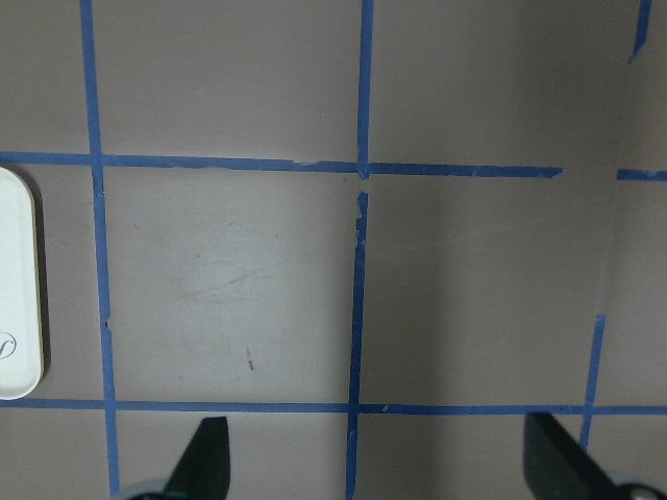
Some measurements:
Query: Estimate the distance from the camera to the spot at pixel 539,163. Answer in centimeters.
Result: 44.2 centimetres
Query: Estimate the distance from the camera to the spot at pixel 599,76. Answer in centimeters.
Result: 42.8 centimetres
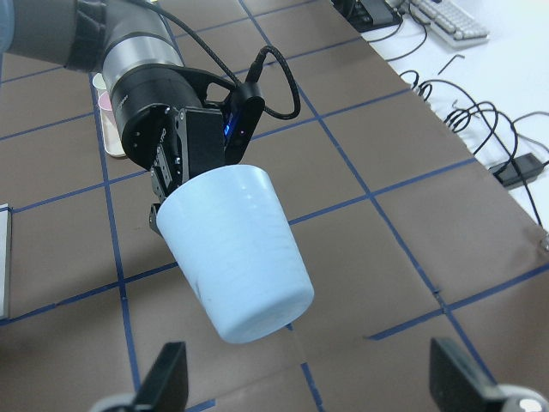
Query: Estimate the distance from the camera to the spot at pixel 420,203. Answer in centimeters.
Result: 73.9 centimetres
Query: Estimate the distance from the camera to the spot at pixel 450,218. Answer in centimeters.
Result: 71.7 centimetres
